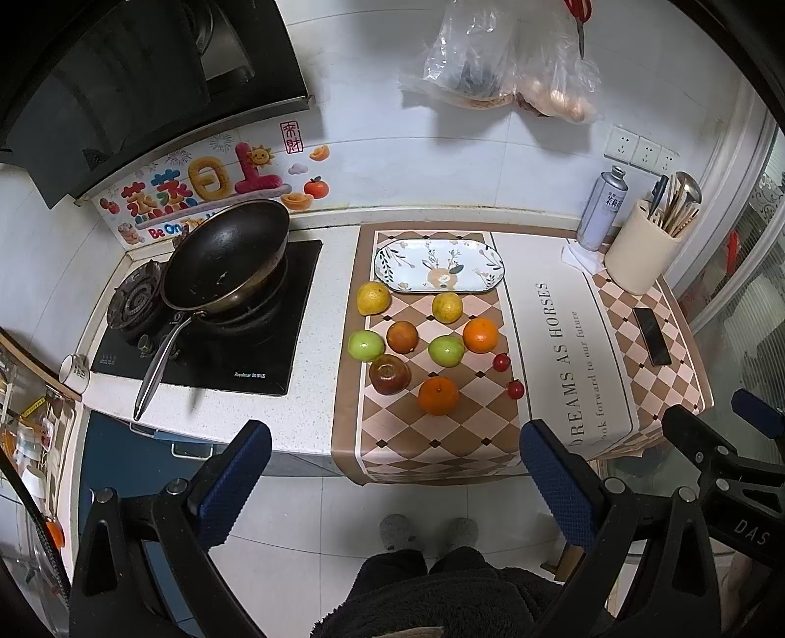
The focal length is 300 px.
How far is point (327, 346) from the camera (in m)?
0.56
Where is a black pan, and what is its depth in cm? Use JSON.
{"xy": [224, 260], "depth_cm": 61.0}
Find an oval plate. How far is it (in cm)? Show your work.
Location: (421, 266)
Endpoints: (374, 266), (503, 266)
Apparent size = 503 − 374 = 129 px
Actual size ≈ 27.9 cm
Distance = focal length × actual size ÷ apparent size = 300 × 27.9 ÷ 129 = 64.9 cm
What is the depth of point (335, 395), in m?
0.50
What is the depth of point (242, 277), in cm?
58.7
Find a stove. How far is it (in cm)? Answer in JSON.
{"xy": [241, 351], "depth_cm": 55.1}
